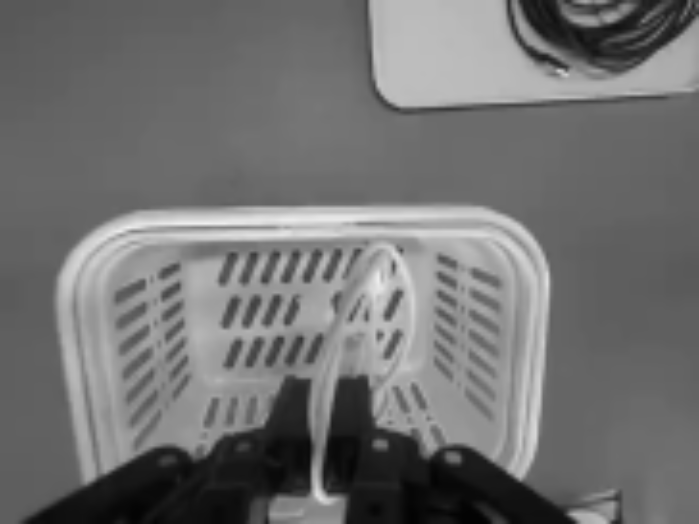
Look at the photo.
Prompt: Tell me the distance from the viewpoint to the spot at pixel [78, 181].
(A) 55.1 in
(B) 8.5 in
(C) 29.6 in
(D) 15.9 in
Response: D

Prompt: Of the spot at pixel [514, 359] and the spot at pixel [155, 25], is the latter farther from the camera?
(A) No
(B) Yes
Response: B

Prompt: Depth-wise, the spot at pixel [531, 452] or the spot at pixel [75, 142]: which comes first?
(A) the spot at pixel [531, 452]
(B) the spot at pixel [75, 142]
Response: A

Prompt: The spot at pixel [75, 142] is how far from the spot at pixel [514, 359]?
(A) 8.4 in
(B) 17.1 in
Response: B

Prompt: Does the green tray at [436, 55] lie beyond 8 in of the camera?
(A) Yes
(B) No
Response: A

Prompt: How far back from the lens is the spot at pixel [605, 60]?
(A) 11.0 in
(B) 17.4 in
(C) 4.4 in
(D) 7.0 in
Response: B

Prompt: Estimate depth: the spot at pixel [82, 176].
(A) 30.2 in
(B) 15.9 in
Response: B

